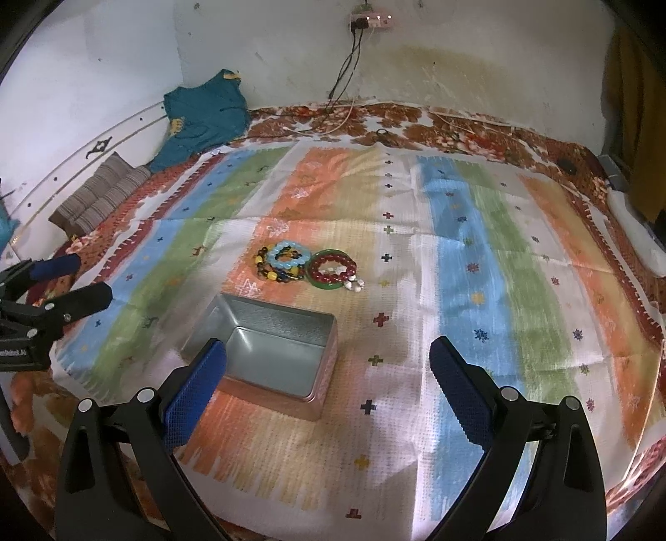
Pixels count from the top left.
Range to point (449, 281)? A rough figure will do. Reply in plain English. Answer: Roughly 35 centimetres from the viewpoint.
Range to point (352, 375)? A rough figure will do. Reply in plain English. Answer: Roughly 26 centimetres from the viewpoint.
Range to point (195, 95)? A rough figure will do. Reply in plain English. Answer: Roughly 86 centimetres from the viewpoint.
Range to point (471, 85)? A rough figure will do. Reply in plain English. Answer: Roughly 71 centimetres from the viewpoint.
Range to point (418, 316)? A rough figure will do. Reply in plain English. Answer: Roughly 31 centimetres from the viewpoint.
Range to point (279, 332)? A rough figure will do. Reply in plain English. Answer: Roughly 29 centimetres from the viewpoint.
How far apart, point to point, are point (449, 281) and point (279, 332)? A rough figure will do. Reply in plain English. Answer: I'd say 25 centimetres.
